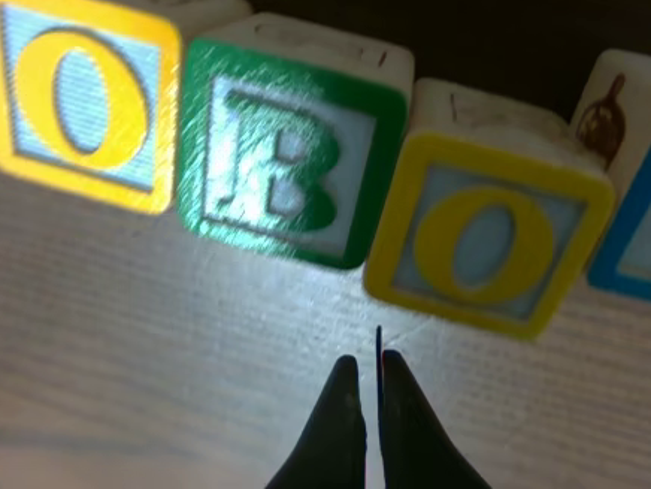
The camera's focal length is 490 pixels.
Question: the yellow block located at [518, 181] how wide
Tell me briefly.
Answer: The span of the yellow block located at [518, 181] from edge to edge is 2.9 centimeters.

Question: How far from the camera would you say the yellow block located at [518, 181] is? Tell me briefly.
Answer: Looking through the camera, the yellow block located at [518, 181] is about 6.3 centimeters away.

